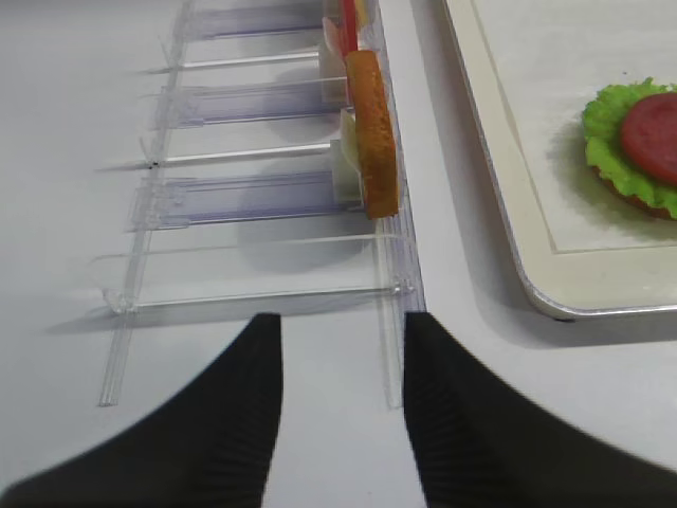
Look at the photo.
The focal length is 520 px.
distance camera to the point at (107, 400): 28.8 cm.
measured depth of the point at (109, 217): 36.0 cm.
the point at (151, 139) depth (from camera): 40.0 cm.
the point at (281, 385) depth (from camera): 12.0 cm.
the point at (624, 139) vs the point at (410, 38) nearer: The point at (624, 139).
